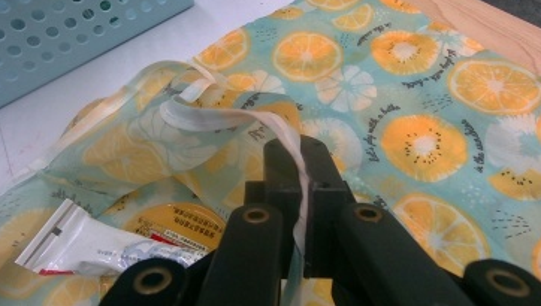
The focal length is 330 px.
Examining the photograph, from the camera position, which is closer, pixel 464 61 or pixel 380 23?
pixel 464 61

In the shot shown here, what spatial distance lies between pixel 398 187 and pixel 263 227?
138 mm

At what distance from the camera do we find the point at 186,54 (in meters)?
0.27

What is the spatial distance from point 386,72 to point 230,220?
0.19 meters

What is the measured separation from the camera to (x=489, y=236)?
16.7 cm

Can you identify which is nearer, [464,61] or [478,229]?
[478,229]

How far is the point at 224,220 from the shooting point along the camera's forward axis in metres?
0.17

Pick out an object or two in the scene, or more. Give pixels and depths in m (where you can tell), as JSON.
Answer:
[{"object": "orange-print bag", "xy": [425, 138], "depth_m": 0.198}, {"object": "bag strap", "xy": [275, 126]}]

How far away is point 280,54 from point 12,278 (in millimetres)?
223

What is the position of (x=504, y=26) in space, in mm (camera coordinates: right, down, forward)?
(194, -106, 270)

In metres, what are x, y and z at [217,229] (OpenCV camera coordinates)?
(-0.027, 0.038, 0.162)

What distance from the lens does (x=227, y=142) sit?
15.1 centimetres

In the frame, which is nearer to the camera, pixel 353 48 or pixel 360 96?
pixel 360 96

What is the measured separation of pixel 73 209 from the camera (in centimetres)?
16.2

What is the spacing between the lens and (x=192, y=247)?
0.16 m

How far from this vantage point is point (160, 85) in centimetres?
16.5

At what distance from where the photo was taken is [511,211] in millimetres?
172

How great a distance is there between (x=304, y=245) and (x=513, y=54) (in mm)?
267
